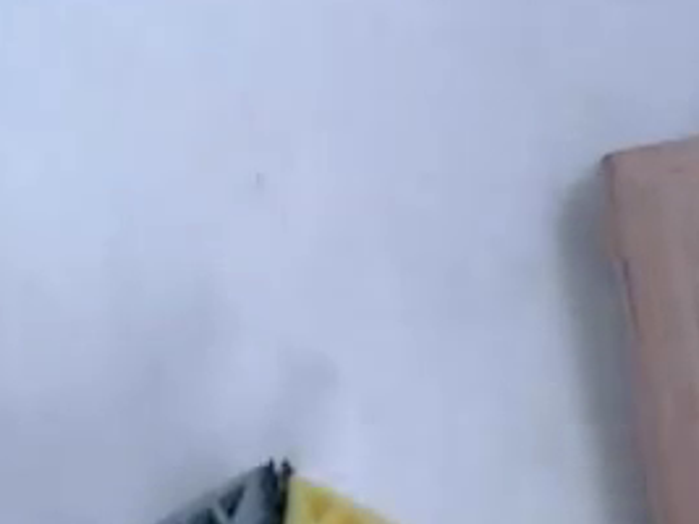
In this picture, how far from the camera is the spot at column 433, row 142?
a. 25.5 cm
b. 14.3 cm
b

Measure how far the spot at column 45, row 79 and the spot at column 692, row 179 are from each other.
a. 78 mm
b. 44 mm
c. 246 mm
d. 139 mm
a

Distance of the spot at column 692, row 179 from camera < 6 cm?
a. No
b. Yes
a

